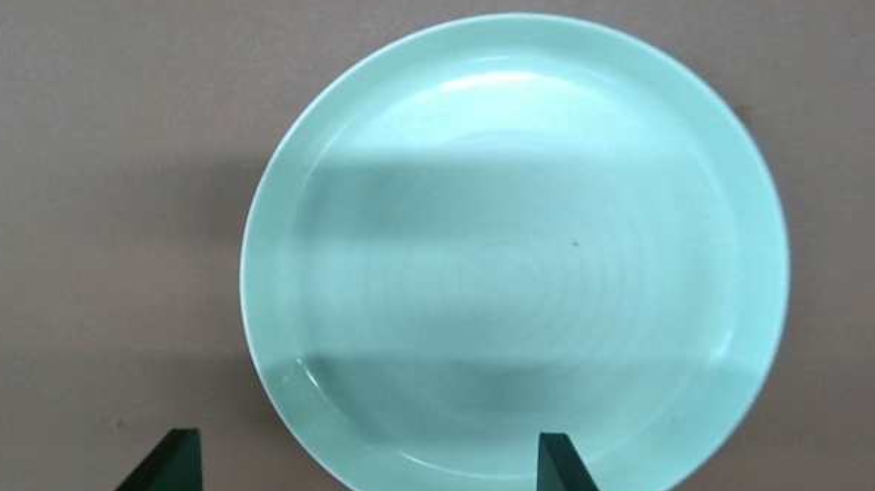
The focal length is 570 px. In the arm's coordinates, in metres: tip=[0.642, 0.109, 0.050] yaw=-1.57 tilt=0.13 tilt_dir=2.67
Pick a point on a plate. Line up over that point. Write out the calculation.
Plate: pixel (515, 230)
Where the gripper would land: (388, 363)
Error right in the picture: about 0.047 m
Error up in the picture: about 0.050 m
Picture right, in the arm's axes = (cos(yaw), sin(yaw)) = (cos(-1.57), sin(-1.57)) = (0.001, -1.000)
Picture up, in the arm's axes = (-sin(yaw), cos(yaw)) = (1.000, 0.001)
Move = error right * picture right + error up * picture up = 0.047 * (0.001, -1.000) + 0.050 * (1.000, 0.001) = (0.050, -0.047) m
Target = tip + move = (0.642, 0.109) + (0.050, -0.047) = (0.692, 0.062) m
Length of the move = sqrt(0.050^2 + (-0.047)^2) = 0.069 m
Already lined up (within 0.02 m)? 0.069 >= 0.02, so no
